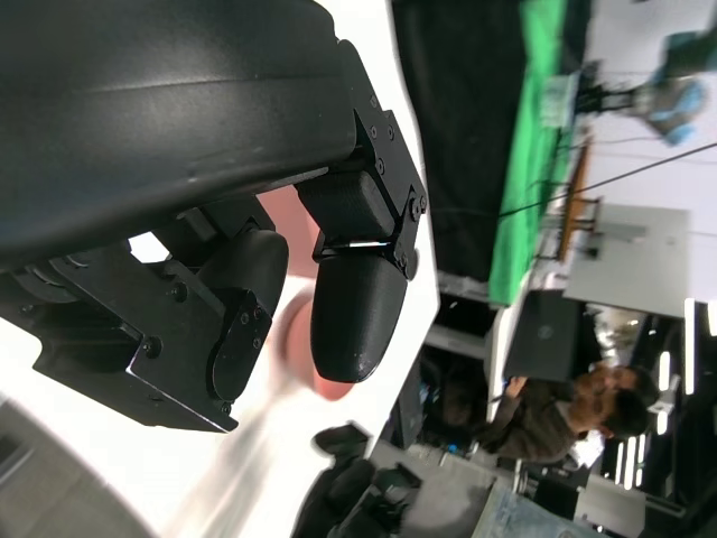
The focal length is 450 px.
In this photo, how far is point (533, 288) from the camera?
162.7 centimetres

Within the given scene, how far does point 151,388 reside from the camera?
0.08 metres

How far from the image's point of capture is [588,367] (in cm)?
172.9

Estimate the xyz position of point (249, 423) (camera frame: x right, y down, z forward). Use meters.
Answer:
(-0.113, 0.150, 0.432)

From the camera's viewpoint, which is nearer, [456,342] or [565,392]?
[456,342]

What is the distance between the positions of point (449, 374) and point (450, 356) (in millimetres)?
116

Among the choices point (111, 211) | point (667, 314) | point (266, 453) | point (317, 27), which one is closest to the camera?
point (111, 211)

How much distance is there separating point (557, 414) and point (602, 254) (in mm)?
614

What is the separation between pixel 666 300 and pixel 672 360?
7.453ft

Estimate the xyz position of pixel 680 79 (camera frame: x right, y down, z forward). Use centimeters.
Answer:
(77.8, -46.8, 108.2)

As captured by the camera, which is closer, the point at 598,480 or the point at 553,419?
the point at 553,419

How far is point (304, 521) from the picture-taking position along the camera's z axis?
33.5cm

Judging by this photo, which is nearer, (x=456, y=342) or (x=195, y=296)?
(x=195, y=296)

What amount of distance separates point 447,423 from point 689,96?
132.1 cm

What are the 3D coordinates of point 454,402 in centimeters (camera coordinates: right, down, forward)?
(33.9, 50.6, 167.7)

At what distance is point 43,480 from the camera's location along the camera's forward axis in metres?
0.82

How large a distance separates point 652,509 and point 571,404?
2.06 meters

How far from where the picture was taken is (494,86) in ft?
2.81

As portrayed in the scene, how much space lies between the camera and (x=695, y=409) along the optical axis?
3.02 metres

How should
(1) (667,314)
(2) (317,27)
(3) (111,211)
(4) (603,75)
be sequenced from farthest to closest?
(4) (603,75) > (1) (667,314) > (2) (317,27) > (3) (111,211)

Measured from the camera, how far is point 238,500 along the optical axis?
1.436 feet

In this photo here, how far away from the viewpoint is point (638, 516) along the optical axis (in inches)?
117.20

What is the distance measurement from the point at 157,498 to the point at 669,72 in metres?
1.36
